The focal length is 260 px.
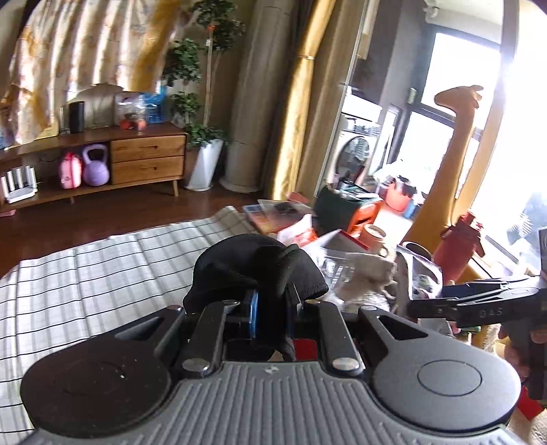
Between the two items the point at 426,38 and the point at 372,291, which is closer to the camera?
the point at 372,291

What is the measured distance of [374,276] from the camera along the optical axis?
471 millimetres

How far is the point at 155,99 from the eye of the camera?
59.36 inches

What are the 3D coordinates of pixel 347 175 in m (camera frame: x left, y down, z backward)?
(-0.708, -0.487, -2.258)

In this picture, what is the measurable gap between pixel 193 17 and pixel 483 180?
2.057 meters

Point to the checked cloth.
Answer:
(102, 273)

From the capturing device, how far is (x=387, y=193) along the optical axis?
2669 millimetres

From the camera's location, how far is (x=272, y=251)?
0.152m

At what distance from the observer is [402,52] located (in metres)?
1.891

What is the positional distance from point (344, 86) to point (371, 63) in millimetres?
954

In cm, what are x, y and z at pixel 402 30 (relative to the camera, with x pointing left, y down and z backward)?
(-131.0, -195.2, -171.7)

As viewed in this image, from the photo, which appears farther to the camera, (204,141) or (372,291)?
(204,141)

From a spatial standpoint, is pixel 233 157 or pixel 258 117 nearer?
pixel 258 117

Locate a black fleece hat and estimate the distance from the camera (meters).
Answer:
(253, 264), 0.146 meters

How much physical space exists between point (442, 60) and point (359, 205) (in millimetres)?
2863

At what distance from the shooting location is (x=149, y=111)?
1.536 m

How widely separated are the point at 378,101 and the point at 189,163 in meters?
1.828

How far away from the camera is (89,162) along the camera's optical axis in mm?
1252

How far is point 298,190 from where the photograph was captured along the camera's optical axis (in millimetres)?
2014
